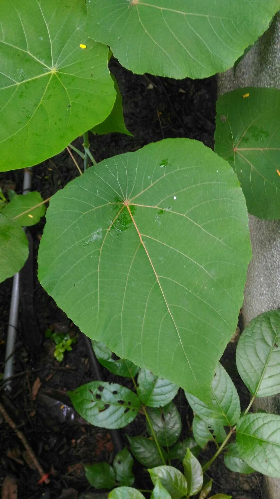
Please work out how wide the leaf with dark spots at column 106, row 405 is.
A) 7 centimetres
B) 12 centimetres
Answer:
A
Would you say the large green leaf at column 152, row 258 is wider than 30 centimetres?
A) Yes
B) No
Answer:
B
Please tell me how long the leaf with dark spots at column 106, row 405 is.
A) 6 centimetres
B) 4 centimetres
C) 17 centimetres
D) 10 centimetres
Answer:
D
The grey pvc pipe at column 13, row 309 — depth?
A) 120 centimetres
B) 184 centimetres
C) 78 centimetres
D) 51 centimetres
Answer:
C
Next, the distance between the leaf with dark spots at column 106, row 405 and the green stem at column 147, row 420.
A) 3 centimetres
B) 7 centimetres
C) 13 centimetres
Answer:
B
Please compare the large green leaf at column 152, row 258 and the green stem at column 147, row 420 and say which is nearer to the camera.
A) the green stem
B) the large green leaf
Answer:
B
